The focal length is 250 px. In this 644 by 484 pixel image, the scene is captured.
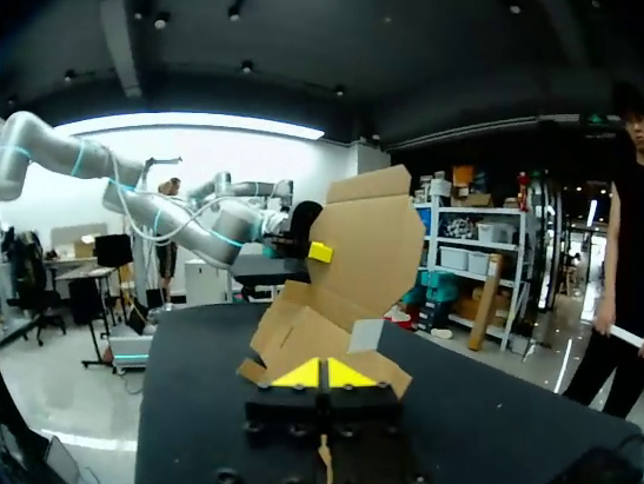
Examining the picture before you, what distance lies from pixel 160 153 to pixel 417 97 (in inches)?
140.98

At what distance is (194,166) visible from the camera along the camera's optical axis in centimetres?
286.6

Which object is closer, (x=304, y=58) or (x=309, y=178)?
(x=304, y=58)

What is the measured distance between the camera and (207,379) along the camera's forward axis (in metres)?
0.37

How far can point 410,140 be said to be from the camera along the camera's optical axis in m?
3.58

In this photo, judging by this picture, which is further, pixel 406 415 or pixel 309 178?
pixel 309 178

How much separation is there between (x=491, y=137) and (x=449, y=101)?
0.75 metres

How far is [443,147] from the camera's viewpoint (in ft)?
10.63

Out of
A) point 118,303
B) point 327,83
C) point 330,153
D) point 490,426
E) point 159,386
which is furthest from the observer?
point 330,153

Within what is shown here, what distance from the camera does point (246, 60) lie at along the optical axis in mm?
2454

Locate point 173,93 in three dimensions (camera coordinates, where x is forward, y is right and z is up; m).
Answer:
(2.474, -2.004, 2.091)

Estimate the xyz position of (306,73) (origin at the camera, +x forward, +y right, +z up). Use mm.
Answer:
(2821, -208, 2334)

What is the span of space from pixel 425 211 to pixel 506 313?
64.34 inches

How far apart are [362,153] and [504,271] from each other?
2715 mm

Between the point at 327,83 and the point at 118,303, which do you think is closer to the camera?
the point at 118,303

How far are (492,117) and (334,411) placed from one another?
347.6 cm

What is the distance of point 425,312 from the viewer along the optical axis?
251.3cm

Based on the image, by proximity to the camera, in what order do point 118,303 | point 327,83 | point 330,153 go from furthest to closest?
1. point 330,153
2. point 327,83
3. point 118,303

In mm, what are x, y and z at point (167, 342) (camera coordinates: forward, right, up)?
(486, -384, -238)

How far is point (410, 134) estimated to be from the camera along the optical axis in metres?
3.45

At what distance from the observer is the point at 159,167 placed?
8.612ft

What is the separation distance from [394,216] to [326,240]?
0.15m

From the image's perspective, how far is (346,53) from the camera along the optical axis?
2299 millimetres
